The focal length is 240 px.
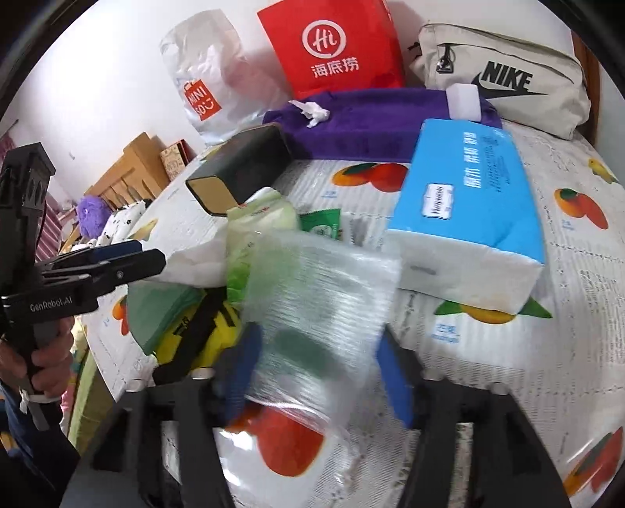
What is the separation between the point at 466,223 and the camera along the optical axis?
9.9 cm

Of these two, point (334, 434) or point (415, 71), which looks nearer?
point (334, 434)

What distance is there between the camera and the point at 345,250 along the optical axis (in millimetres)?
126

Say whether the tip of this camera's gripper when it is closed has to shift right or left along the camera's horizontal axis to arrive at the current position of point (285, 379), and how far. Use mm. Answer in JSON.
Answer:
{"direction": "left", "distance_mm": 19}

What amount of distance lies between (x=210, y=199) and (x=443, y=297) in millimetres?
265

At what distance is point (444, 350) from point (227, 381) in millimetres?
115

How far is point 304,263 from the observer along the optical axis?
13.3 centimetres

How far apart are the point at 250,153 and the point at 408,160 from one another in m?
0.175

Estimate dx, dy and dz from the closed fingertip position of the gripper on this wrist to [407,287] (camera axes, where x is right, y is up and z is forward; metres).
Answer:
(0.057, 0.022, 0.020)

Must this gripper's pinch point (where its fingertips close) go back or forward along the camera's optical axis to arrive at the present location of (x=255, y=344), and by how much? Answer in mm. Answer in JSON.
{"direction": "back", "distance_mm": 24}

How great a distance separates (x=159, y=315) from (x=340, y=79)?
479 mm

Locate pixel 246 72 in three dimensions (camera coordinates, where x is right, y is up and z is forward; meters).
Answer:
(-0.148, 0.401, 0.363)

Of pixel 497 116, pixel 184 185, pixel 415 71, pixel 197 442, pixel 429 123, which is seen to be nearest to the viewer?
pixel 197 442

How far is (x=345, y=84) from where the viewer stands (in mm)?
366

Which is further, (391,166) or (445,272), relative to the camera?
(391,166)

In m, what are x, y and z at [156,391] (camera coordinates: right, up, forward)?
(-0.058, -0.045, 0.064)

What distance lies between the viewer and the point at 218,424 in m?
0.060

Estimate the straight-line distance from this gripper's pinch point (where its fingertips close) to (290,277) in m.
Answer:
0.035

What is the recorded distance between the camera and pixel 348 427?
0.111 meters

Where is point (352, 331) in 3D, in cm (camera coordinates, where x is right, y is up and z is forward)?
(1.7, -3.3, 11.7)

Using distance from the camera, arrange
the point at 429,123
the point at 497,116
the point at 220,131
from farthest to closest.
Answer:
the point at 220,131, the point at 497,116, the point at 429,123

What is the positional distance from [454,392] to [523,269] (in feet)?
0.237

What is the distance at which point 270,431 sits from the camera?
4.70 inches

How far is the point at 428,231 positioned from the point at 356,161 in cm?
19.2

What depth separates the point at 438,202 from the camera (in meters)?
0.112

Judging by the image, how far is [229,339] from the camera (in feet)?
0.459

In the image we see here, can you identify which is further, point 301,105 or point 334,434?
point 301,105
